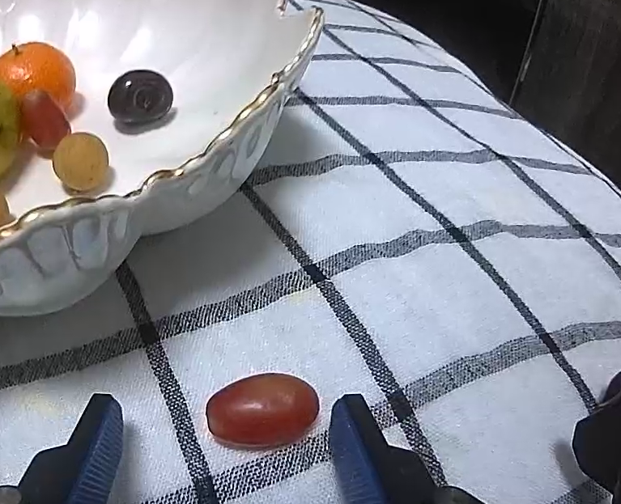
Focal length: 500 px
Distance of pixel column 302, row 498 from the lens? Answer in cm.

Its depth is about 11.7cm.

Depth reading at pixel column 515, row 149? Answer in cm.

Pixel column 515, row 149 sits about 22.8cm away.

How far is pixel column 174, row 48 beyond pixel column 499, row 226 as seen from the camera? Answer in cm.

The gap is 5.0cm.

